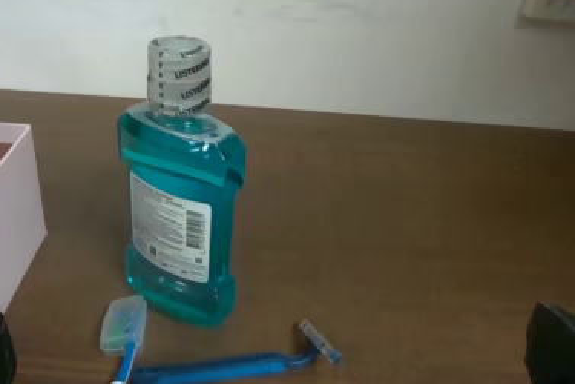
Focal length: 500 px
Imagine sliding the bottle at (x=183, y=151) to where the blue plastic razor at (x=158, y=378) is: how far left/right, up/down and forward/back does it go, by the camera's axes?

left: 0.016m, down: 0.122m and forward: 0.017m

Advancing 0.12m: do the gripper fingertips stop short of the blue toothbrush at (x=124, y=321)? True or false?

true

Answer right or left: which side of the blue toothbrush at (x=124, y=321) is the gripper on in the image?

right

Looking at the frame, which way is the bottle at (x=183, y=151) from the blue toothbrush at (x=124, y=321), up or down?

up

